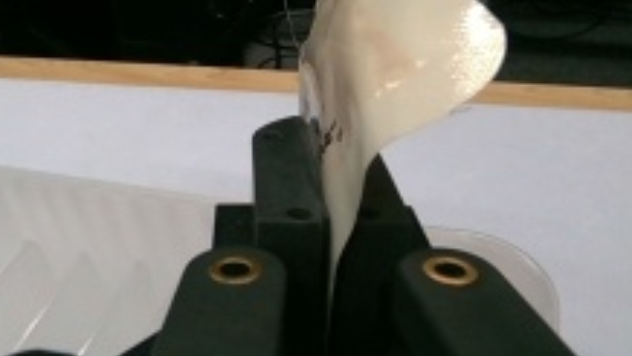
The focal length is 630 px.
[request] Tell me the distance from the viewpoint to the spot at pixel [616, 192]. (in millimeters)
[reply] 335
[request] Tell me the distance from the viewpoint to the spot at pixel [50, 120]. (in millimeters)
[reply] 441
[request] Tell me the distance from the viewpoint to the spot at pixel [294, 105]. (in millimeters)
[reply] 425
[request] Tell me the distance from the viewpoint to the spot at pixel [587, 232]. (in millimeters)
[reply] 315
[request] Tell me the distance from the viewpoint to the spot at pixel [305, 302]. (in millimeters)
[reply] 83
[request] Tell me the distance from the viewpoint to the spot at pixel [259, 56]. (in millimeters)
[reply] 1864
